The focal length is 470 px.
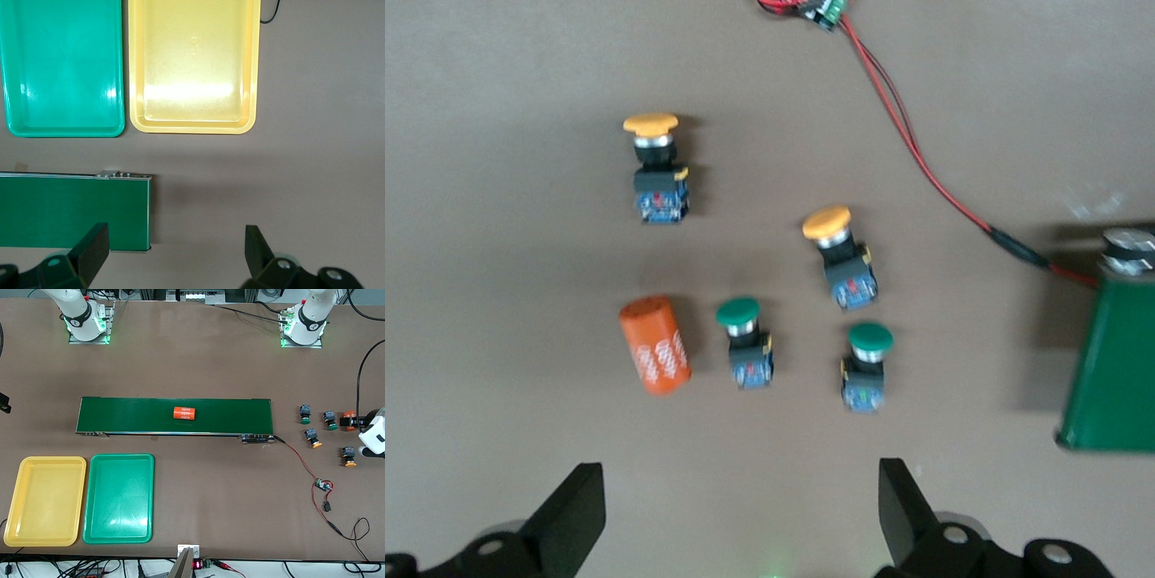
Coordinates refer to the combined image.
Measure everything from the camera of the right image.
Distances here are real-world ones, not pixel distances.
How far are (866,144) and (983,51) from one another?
0.097 meters

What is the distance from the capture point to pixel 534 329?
45.6cm

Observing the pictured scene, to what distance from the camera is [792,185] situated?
369 mm

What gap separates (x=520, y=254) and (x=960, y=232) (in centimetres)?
38.2

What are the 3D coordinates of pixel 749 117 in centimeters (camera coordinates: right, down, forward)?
(-1.8, -13.2, 34.8)

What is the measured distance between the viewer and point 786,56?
32.7cm

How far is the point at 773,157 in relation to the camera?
1.180 feet

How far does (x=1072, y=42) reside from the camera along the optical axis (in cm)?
30.6

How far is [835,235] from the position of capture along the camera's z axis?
0.355m

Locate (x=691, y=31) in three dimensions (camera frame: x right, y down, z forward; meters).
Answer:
(-0.058, -0.185, 0.326)

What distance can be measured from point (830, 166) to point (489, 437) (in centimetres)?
48.6

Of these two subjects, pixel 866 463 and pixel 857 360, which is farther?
pixel 866 463

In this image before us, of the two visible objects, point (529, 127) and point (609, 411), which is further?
point (609, 411)

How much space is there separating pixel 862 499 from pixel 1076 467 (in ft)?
0.727

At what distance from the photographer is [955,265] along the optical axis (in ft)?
1.261

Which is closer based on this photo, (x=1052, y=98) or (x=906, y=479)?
(x=906, y=479)

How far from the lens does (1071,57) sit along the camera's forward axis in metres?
0.310

